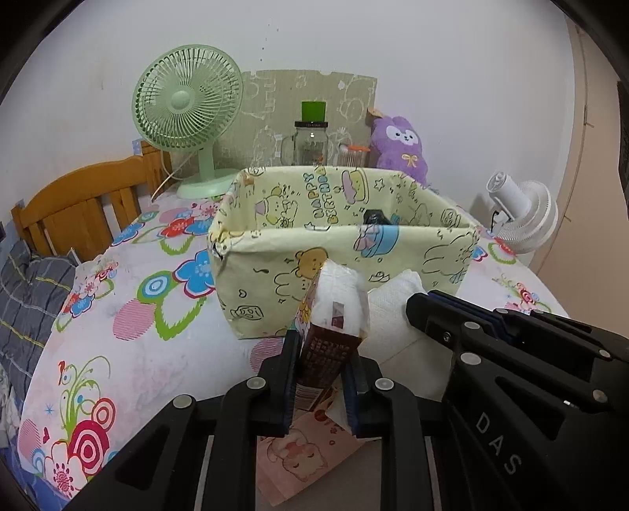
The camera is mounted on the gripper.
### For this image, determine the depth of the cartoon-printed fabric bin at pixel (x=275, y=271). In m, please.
Approximately 0.14 meters

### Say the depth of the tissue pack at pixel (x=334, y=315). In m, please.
Approximately 0.09 meters

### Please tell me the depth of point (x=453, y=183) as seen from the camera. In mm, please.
Approximately 689 millimeters

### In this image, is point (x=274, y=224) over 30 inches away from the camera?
No

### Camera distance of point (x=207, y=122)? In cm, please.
Approximately 33 centimeters

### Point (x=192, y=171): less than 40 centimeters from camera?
No

